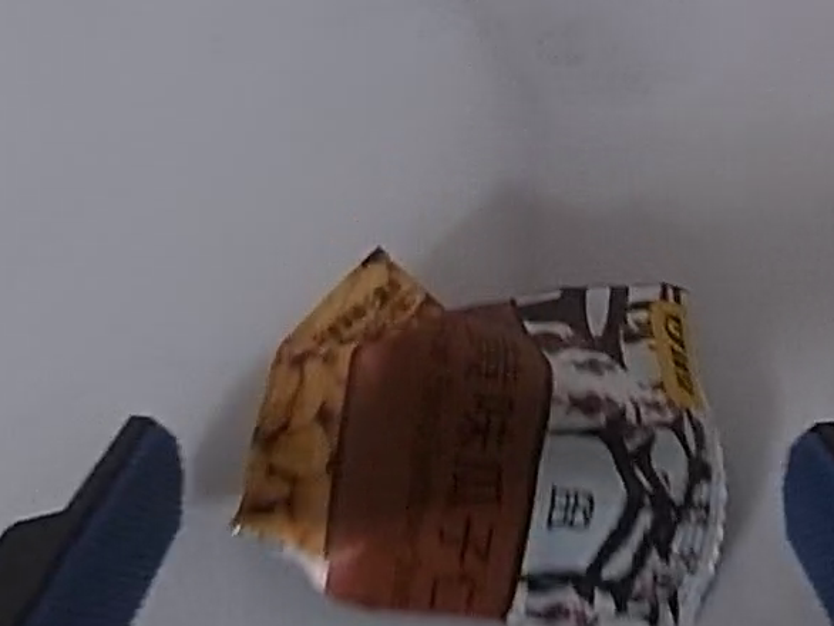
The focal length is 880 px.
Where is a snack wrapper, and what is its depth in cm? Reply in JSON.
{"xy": [523, 460], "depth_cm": 10.5}
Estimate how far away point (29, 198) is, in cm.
13.5
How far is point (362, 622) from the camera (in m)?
0.12
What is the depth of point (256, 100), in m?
0.15
